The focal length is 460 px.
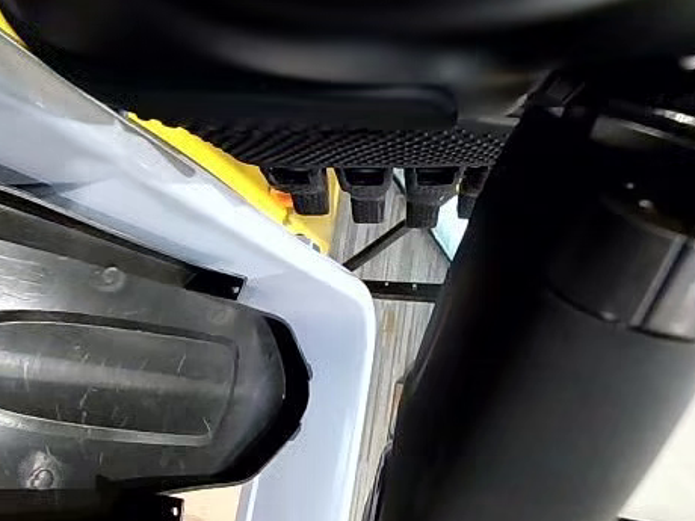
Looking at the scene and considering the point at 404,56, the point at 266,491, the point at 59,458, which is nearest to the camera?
the point at 404,56

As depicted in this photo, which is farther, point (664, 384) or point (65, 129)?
point (65, 129)

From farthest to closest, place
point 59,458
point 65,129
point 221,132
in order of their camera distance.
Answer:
point 59,458 > point 65,129 > point 221,132

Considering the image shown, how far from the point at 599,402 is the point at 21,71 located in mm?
200

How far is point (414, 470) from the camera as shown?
84mm

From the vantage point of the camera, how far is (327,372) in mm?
445

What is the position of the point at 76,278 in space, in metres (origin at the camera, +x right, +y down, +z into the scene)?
(-0.150, 0.010, 0.276)

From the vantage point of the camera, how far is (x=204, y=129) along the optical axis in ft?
0.241

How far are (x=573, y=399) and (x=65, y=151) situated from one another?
0.222 m

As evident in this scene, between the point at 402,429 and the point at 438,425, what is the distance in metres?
0.015

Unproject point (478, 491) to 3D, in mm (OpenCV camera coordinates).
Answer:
(22, 40, 77)

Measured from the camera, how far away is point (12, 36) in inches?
6.37

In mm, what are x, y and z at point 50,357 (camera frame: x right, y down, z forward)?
(-159, 52, 269)

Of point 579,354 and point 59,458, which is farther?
point 59,458

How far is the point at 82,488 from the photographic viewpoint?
284mm

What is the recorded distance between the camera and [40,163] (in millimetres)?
223

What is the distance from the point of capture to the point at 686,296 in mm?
53

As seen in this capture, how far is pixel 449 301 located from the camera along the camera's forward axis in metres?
0.078

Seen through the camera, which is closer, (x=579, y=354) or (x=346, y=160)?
(x=579, y=354)

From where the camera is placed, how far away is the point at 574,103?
0.054m

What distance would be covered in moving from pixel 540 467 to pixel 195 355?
0.306m

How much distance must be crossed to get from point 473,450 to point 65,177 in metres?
0.233

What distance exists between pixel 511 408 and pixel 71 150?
0.212m
